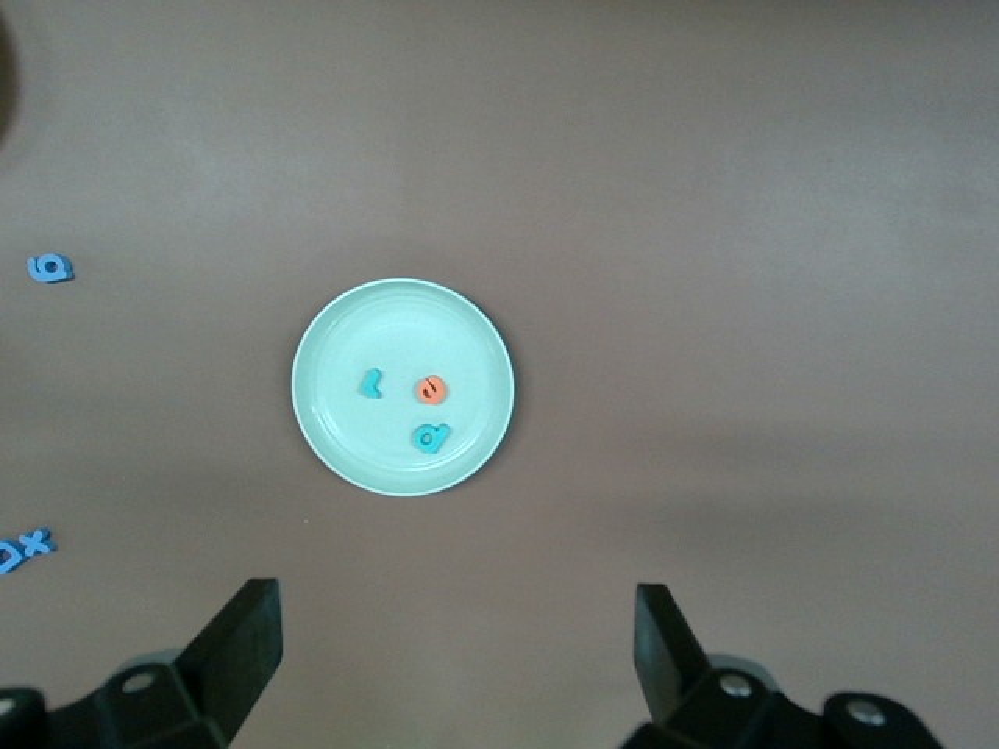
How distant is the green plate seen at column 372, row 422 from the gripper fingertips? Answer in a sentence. That's about 0.416 metres.
